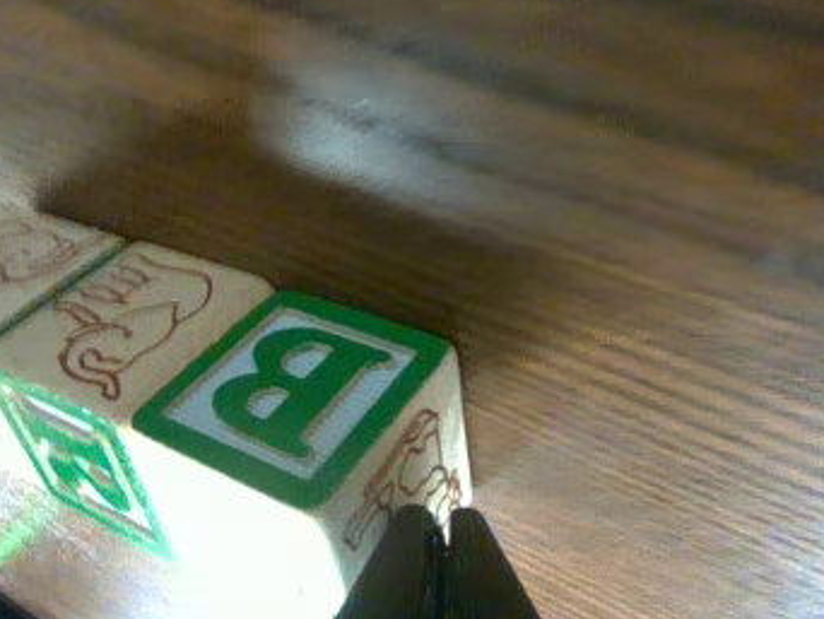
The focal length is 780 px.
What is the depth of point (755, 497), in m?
0.09
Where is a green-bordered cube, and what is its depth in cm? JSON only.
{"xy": [90, 355], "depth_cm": 10.3}
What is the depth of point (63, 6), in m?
0.11
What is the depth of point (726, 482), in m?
0.09
